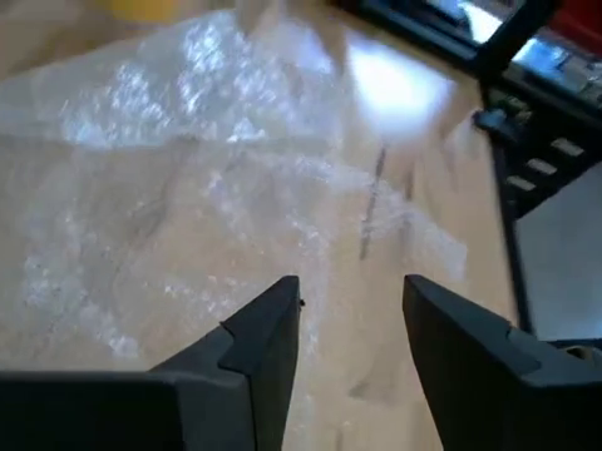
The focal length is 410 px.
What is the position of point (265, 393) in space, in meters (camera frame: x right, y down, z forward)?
(-0.006, 0.027, 0.064)

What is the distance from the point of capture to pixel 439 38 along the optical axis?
0.515 m

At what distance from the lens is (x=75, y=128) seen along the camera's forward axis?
264 millimetres

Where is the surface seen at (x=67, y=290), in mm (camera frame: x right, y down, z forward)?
(-118, 33, 207)

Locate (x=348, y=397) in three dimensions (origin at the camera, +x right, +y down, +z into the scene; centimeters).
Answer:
(2.6, 9.7, 22.5)

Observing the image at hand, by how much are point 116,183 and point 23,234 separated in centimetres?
5.8

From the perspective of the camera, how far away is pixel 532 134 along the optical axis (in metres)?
0.567

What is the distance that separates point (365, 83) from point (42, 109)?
29.3 centimetres

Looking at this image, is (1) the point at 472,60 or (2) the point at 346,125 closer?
(2) the point at 346,125

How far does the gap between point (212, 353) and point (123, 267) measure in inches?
6.97

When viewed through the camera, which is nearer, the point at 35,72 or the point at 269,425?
the point at 269,425

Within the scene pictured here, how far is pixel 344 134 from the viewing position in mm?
358

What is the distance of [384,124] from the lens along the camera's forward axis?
392 millimetres

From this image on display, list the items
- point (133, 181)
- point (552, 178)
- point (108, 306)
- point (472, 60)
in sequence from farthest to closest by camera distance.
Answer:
point (552, 178)
point (472, 60)
point (133, 181)
point (108, 306)

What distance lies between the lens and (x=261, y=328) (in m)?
0.076

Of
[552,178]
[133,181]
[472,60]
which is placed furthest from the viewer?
[552,178]

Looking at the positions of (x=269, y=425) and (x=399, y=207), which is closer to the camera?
(x=269, y=425)

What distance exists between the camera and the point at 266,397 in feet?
0.213

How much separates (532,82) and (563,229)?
1.386 metres

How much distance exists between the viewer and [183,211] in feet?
0.841

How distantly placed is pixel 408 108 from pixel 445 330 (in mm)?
387

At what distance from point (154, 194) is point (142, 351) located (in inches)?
3.88

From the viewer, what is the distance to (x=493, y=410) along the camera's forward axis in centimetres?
5.9
